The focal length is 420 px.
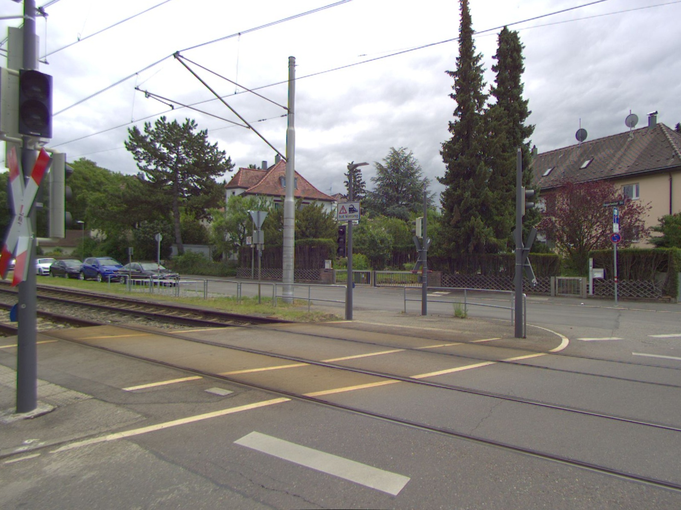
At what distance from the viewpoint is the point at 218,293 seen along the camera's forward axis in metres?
18.7

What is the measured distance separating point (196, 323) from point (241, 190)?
30973 mm

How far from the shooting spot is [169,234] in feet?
131

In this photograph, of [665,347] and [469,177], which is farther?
[469,177]

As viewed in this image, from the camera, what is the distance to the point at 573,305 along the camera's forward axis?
15.8 m

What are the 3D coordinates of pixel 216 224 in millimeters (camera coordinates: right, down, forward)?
(-10036, -2365, 33908)

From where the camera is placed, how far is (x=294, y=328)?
28.7 feet

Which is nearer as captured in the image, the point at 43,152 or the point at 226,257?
the point at 43,152

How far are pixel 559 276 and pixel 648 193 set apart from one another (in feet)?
44.1

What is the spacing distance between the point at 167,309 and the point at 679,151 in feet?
106

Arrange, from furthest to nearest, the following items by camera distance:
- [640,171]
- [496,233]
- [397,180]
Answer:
[397,180]
[640,171]
[496,233]

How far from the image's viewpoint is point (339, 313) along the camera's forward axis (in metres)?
12.5

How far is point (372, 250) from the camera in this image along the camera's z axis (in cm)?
3240

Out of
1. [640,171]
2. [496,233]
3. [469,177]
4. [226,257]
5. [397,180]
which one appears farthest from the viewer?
[397,180]

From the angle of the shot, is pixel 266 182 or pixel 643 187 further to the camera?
pixel 266 182

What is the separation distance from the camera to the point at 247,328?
8685 mm

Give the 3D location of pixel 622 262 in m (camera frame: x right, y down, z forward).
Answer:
(13.02, 0.35, 19.20)

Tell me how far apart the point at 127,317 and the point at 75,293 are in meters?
7.99

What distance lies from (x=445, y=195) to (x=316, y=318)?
15.3 m

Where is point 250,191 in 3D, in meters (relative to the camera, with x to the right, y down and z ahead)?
(-8.47, -5.77, 39.33)

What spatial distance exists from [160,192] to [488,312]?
35.0m

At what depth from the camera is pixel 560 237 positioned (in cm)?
2476

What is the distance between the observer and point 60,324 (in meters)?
8.83
